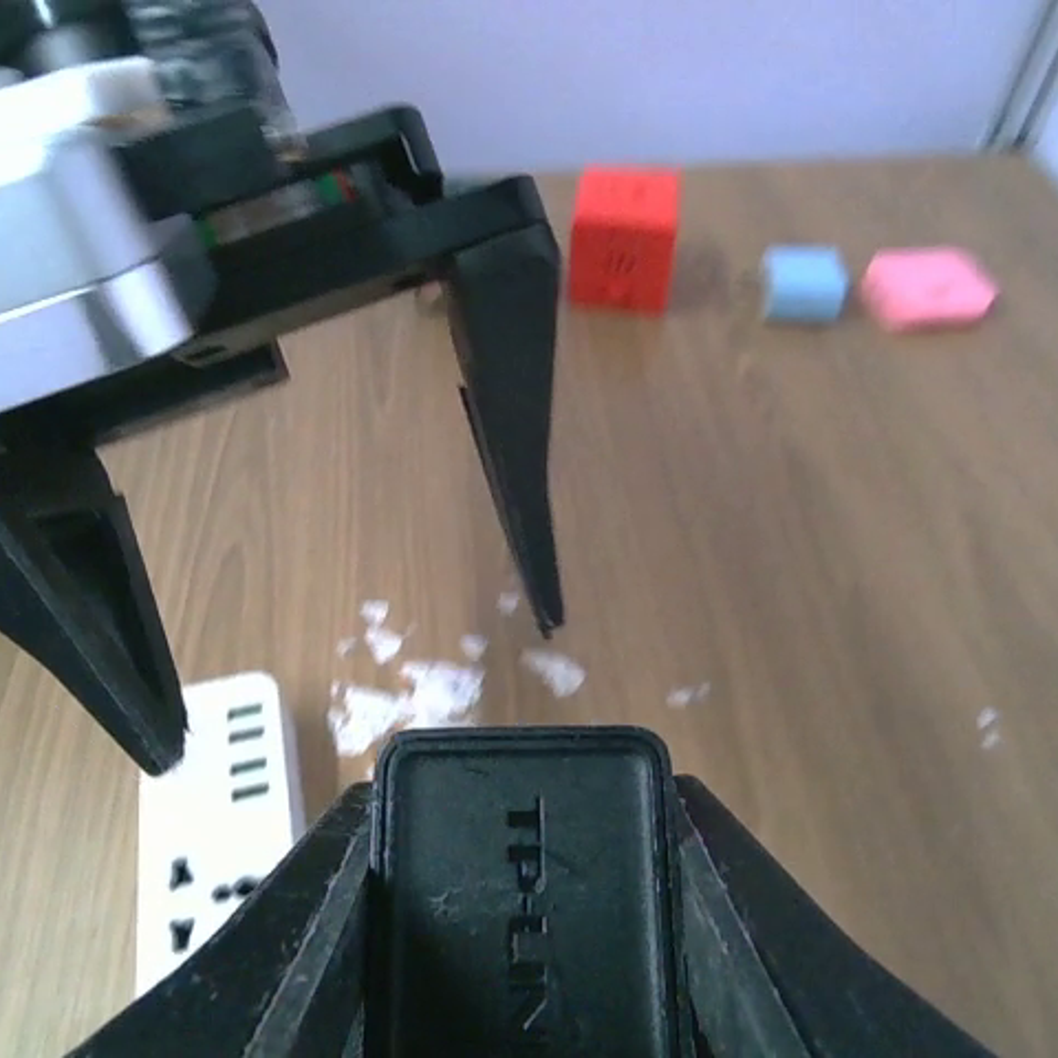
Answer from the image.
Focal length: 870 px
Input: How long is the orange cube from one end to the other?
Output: around 0.080 metres
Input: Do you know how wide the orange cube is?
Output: I'd say 0.055 metres.
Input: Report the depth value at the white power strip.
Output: That's 0.285 metres.
